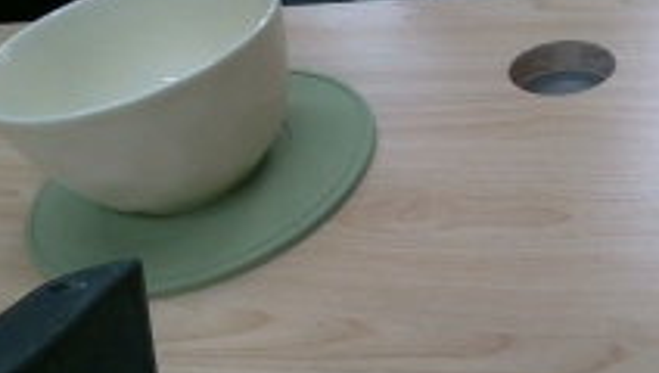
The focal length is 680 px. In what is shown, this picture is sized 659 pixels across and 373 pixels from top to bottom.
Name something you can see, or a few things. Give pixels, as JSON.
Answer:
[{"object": "coaster bowl", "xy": [135, 85]}]

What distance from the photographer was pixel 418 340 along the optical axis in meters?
0.208

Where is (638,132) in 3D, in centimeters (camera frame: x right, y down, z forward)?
(12.3, -2.2, 25.7)

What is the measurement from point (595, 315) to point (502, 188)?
0.233ft

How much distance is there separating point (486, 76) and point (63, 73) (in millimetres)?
187

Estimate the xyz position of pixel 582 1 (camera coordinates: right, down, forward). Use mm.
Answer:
(135, -99, 352)

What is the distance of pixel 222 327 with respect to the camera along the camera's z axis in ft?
0.774

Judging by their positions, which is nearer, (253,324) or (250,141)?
(253,324)

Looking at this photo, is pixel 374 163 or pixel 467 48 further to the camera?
pixel 467 48

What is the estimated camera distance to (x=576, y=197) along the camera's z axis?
237mm

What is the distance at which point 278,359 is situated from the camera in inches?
8.59

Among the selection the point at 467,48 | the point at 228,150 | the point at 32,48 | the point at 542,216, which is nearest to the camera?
the point at 542,216

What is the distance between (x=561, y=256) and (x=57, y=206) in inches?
8.70

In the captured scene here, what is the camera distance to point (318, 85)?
0.343 m

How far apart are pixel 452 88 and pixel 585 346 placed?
16.1 cm

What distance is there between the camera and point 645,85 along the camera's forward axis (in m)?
0.279

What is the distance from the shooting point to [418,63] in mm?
344

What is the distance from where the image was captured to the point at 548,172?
0.826ft
